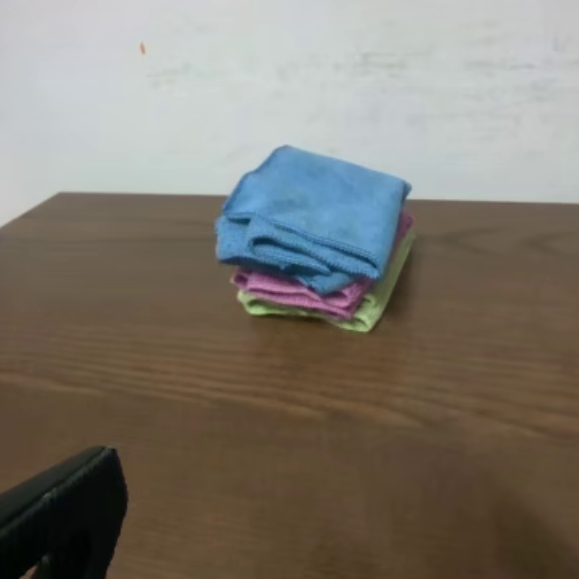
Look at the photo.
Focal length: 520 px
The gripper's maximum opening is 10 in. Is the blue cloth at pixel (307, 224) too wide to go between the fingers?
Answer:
no
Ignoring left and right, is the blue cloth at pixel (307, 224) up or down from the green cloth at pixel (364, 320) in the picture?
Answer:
up
